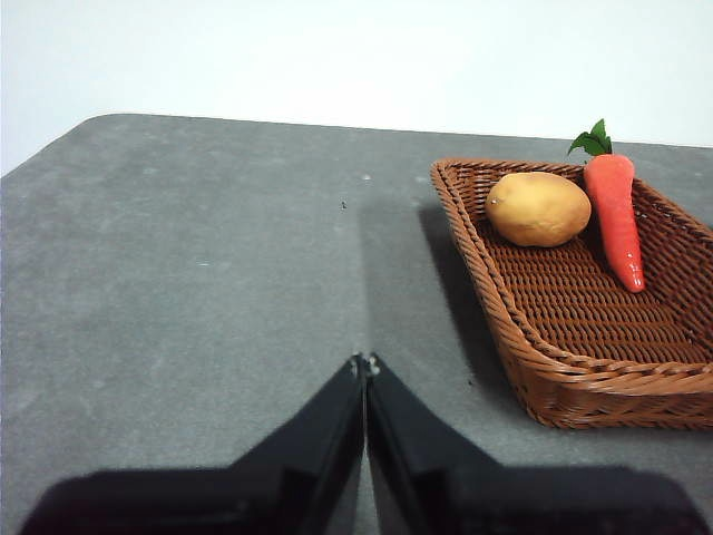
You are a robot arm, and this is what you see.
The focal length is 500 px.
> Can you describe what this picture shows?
A gripper reaches over a grey surface, with a brown wicker basket on the right holding a potato-like item and a red-orange carrot with green leaves.
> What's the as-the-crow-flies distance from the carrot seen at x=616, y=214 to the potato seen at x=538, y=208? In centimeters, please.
6.9
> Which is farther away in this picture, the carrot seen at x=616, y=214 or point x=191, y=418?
carrot seen at x=616, y=214
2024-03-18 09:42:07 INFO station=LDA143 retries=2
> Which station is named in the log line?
LDA143
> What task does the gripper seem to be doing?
It may be putting food items into a container or taking them out, but a single photo doesn't make it clear.
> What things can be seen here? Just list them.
Gripper, grey tabletop, wicker basket, carrot, potato-like item
